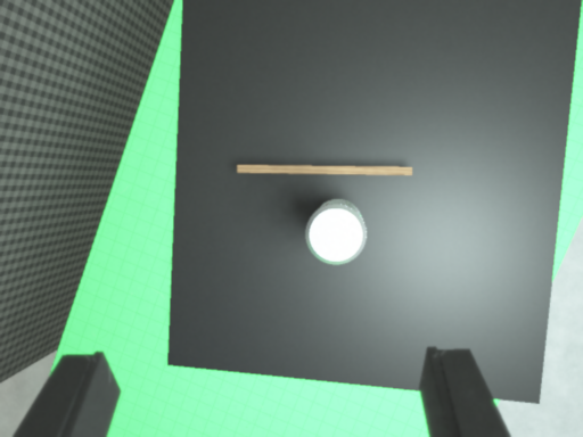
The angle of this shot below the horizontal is 82 deg.
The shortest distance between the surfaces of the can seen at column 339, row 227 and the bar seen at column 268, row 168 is 2.8 centimeters.
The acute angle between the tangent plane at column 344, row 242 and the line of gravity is 90 deg.
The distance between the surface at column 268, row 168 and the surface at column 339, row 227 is 14.8 centimeters.
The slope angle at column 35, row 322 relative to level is 90 deg.
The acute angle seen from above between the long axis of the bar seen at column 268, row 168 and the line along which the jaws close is 2 deg.
